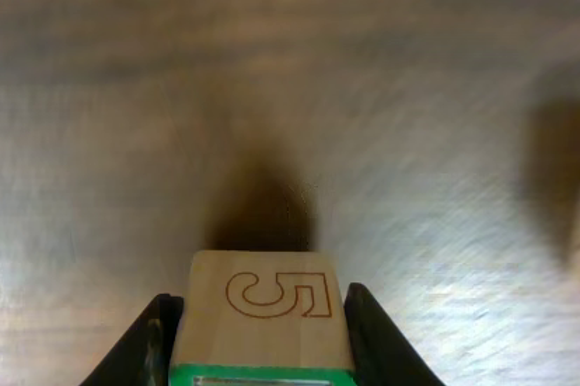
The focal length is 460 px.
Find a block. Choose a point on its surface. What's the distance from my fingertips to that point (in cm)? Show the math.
Where the fingertips would meet: at (245, 318), depth ~ 9.5 cm
Block: at (264, 353), depth ~ 7.2 cm
Forward = object depth - fingertip depth = 7.2 - 9.5 = -2.3 cm
Right of the fingertips ~ 0.3 cm
Down from the fingertips ~ -0.3 cm
Distance = sqrt(forward**2 + right**2 + down**2) = sqrt((-2.3)**2 + 0.3**2 + (-0.3)**2) = 2.3 cm
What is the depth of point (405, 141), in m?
0.097
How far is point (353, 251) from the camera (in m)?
0.106
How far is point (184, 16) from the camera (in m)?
0.086
